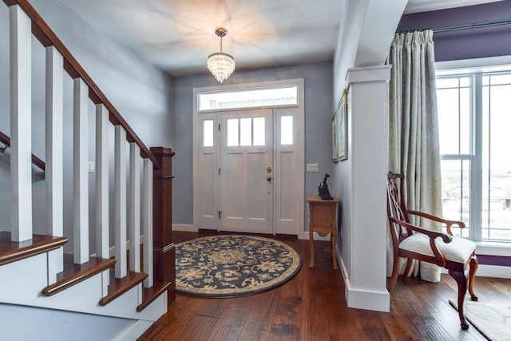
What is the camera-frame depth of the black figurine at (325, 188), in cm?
256.3
